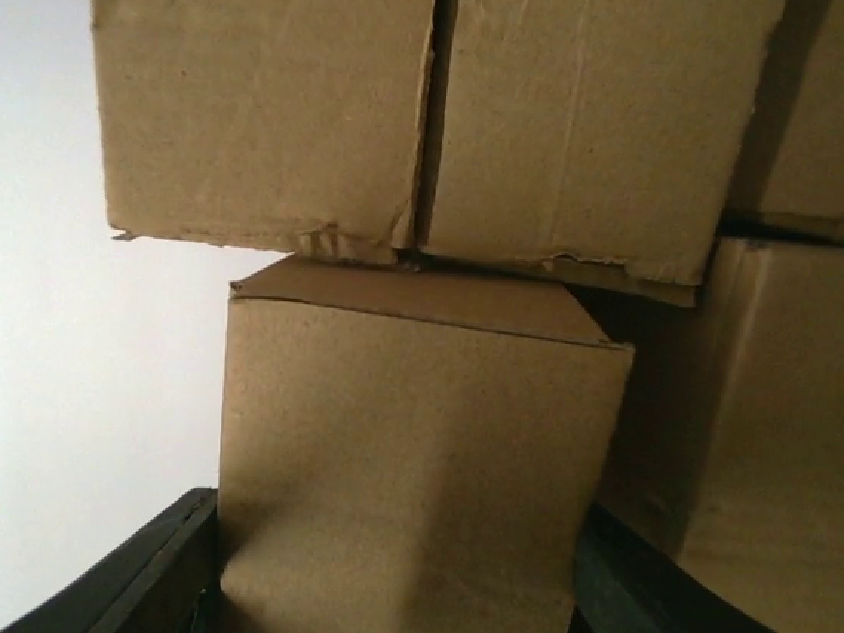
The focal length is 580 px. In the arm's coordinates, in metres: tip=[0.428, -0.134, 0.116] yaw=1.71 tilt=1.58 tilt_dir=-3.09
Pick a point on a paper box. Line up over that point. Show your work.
Paper box: at (420, 420)
Where the gripper would land: (716, 558)
Error right in the image ≈ 0.027 m (measured in the arm's xy plane; from this camera angle, the point appears left of the landing spot)
Error up in the image ≈ -0.014 m (measured in the arm's xy plane; from this camera angle, the point appears above the landing spot)
Image right, in the arm's axes = (cos(yaw), sin(yaw)) = (cos(1.71), sin(1.71)) = (-0.139, 0.990)
Image up, in the arm's axes = (-sin(yaw), cos(yaw)) = (-0.990, -0.139)
Move = error right × image right + error up × image up = 0.027 × (-0.139, 0.990) + (-0.014) × (-0.990, -0.139) = (0.010, 0.029) m
Goal = tip + move = (0.428, -0.134) + (0.010, 0.029) = (0.438, -0.105) m
Distance to move = √(0.010² + 0.029²) = 0.031 m
Lined up before moving (within 0.02 m)? 0.031 ≥ 0.02, so no
